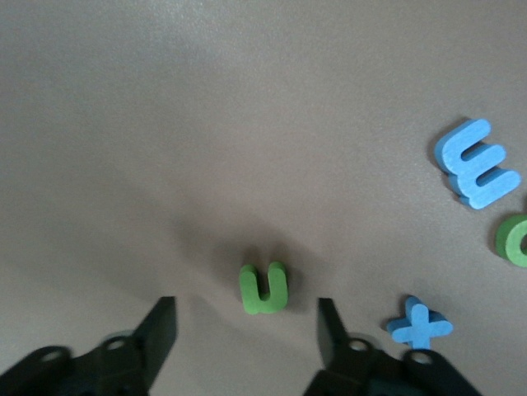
**Question:** Should the jaws be shifted right to match up with the small green foam letter at <273, 301>? Return a boolean.
**Answer:** true

**Question:** Should the gripper go up or down in the onboard camera view so it's aimed squarely at the small green foam letter at <273, 301>?
**Answer:** up

**Question:** How far from the camera would you say the small green foam letter at <273, 301> is (mm)?
**Answer:** about 157 mm

